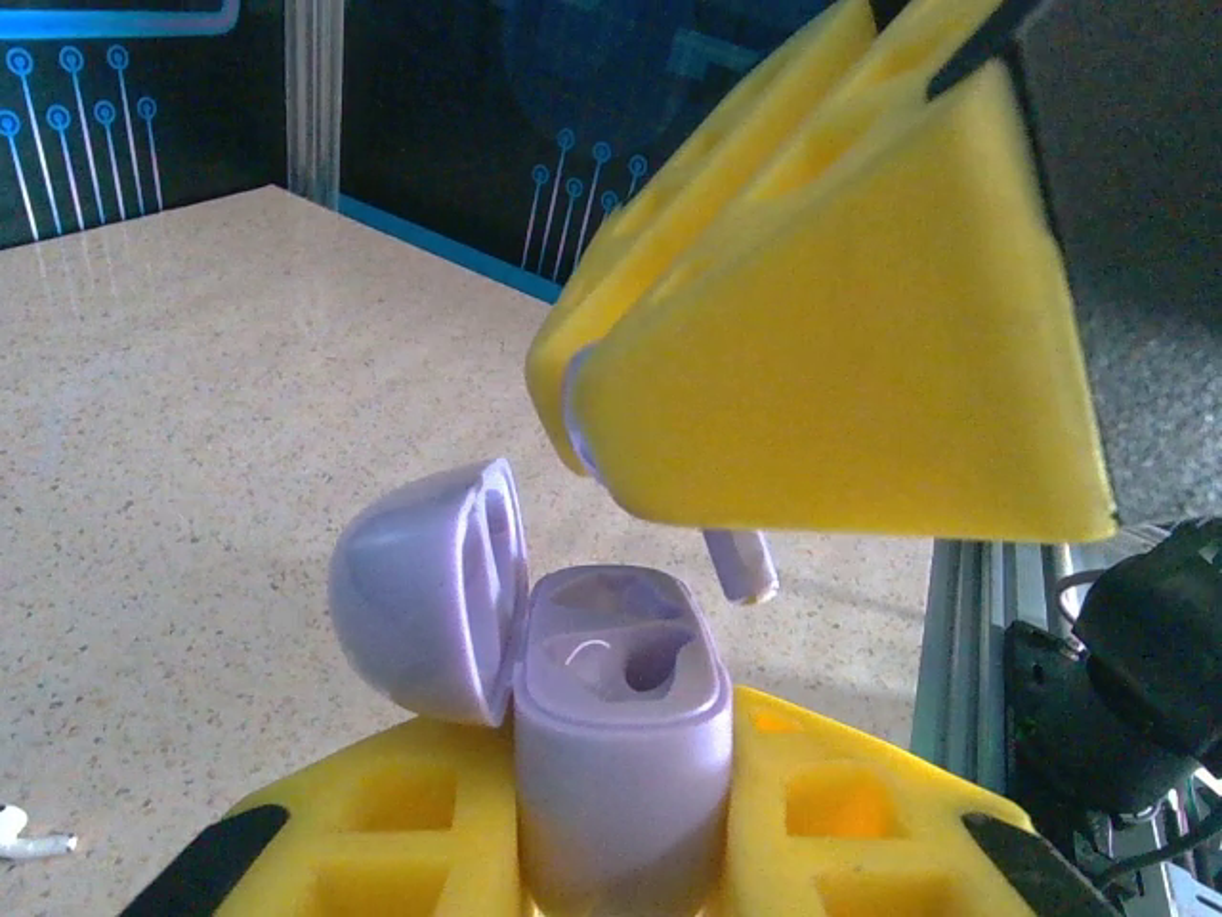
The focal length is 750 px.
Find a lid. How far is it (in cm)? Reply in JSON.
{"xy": [430, 581], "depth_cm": 6.0}
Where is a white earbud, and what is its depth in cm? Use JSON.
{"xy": [48, 849], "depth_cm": 25.8}
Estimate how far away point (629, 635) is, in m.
0.071
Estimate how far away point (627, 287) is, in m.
0.080
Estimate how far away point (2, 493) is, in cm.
37.7
